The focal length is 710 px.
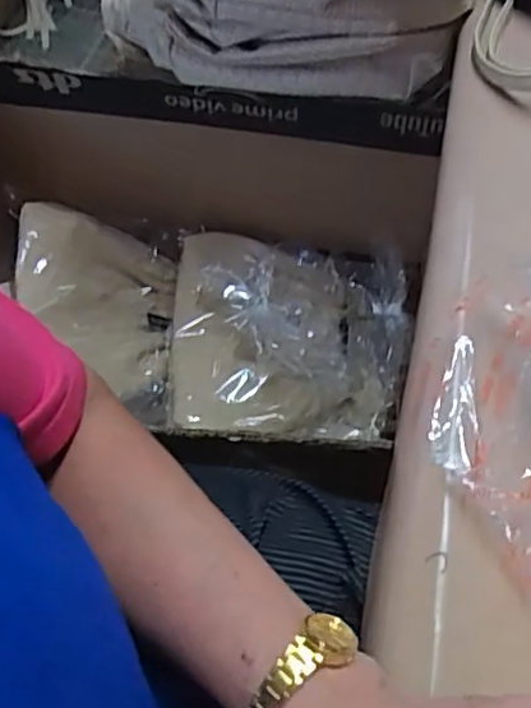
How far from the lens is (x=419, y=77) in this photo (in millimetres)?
695

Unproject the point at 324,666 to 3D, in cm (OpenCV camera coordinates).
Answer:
(2.5, 12.4, 29.6)

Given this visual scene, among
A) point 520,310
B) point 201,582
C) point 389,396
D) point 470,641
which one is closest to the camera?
point 201,582

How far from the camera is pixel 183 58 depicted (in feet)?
2.46

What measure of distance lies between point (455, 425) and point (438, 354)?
1.76 inches

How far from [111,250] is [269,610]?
2.545 feet

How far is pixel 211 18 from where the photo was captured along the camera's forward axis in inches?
27.47

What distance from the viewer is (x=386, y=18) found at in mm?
609

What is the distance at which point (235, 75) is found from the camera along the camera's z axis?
0.75 metres

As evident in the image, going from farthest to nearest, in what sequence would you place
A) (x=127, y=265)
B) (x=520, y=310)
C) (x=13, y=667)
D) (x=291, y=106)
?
(x=127, y=265) > (x=291, y=106) > (x=520, y=310) > (x=13, y=667)

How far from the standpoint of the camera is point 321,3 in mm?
589

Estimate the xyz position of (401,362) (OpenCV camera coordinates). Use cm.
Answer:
(17.1, 1.0, 88.5)

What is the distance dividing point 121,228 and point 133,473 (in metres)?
0.75

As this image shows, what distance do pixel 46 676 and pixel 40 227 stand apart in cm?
83.0

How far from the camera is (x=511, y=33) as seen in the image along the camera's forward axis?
25.13 inches

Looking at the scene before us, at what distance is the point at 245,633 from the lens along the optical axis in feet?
1.00

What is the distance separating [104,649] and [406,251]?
0.74 meters

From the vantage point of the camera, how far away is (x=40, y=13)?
76.77 inches

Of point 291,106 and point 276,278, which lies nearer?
point 291,106

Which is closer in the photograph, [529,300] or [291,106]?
[529,300]

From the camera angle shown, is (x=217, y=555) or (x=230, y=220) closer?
(x=217, y=555)

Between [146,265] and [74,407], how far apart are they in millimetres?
676

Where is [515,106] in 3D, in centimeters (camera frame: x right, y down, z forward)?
(20.8, -20.7, 56.7)
